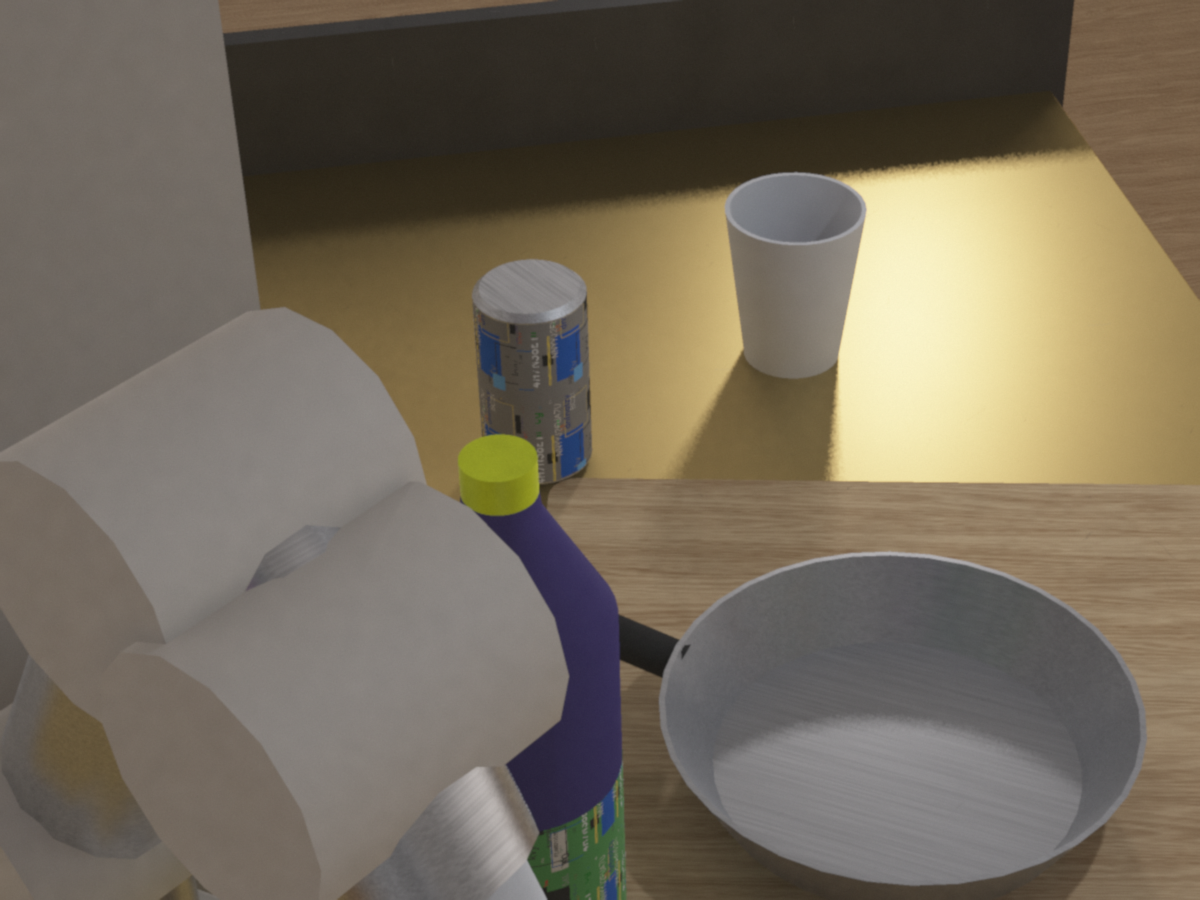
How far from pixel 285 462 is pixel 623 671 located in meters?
0.528

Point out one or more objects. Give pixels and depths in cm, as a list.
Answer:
- pan (897,724): 117.5 cm
- can (535,362): 129.6 cm

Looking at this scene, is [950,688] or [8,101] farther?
[950,688]

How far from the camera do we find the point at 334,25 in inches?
63.79

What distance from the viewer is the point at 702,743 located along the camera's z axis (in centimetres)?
115.5

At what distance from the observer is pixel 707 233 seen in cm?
158.1

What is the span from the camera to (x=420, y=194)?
64.33 inches

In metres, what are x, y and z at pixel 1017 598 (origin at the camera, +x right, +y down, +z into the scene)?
(0.221, 0.079, 1.201)

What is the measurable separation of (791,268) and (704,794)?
39.7 centimetres

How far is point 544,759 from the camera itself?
892 mm

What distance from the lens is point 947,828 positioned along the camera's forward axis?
111.6 centimetres

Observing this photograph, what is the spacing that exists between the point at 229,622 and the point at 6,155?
25.1cm

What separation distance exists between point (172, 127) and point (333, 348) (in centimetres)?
16.6

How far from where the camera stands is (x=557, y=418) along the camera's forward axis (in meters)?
1.323

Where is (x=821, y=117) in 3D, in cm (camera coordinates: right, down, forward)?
(16.7, -25.0, 171.1)

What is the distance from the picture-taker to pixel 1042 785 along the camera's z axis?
1.137 meters

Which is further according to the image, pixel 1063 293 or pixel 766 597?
pixel 1063 293
